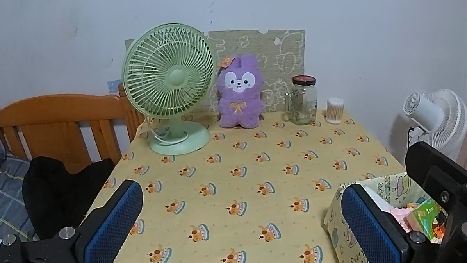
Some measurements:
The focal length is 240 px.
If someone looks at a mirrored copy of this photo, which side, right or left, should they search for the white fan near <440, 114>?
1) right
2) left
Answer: 2) left
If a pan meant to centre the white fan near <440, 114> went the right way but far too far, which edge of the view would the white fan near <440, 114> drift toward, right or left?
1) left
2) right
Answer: 1) left
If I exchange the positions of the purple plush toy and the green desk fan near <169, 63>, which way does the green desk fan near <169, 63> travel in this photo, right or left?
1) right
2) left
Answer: 1) right
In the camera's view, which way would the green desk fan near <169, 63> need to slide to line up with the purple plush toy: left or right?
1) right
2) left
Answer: 1) right
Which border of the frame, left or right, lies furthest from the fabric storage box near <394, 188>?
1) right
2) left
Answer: 2) left
